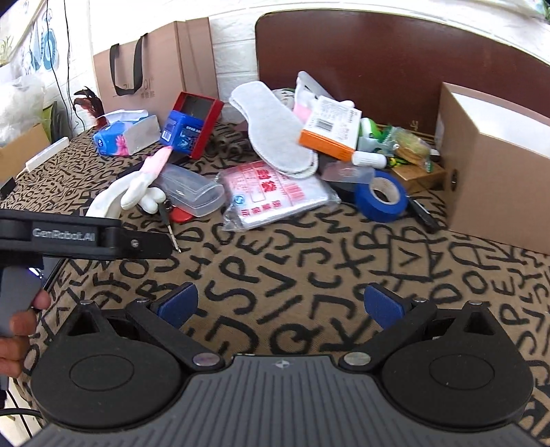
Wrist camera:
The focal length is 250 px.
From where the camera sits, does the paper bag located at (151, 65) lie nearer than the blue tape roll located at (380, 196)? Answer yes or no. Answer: no
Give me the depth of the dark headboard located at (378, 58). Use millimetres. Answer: 372 mm
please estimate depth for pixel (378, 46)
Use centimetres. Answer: 35.7 cm
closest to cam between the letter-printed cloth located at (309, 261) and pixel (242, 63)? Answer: the letter-printed cloth located at (309, 261)
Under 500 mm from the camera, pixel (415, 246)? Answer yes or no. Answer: yes
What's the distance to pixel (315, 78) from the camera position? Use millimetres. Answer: 444 mm
